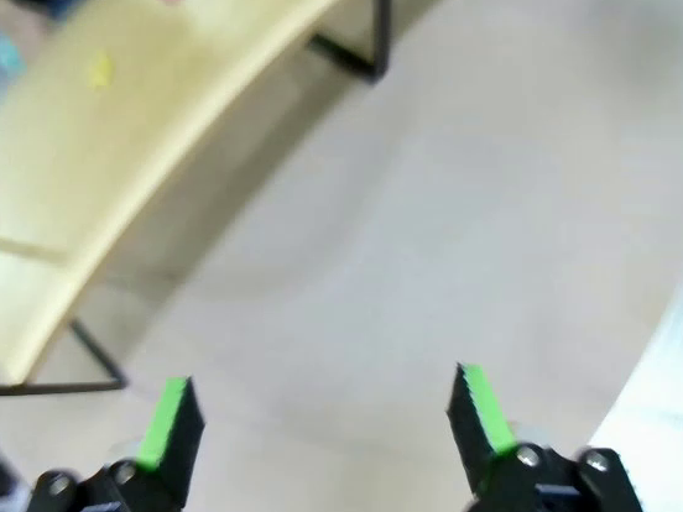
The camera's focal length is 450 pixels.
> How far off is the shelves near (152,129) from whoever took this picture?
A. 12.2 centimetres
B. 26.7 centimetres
B
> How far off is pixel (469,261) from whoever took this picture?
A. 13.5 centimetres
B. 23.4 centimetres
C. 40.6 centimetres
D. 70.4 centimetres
C
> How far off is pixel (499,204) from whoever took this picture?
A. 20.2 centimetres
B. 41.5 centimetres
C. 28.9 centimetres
B
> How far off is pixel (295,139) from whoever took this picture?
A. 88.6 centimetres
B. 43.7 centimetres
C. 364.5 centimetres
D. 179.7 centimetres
B
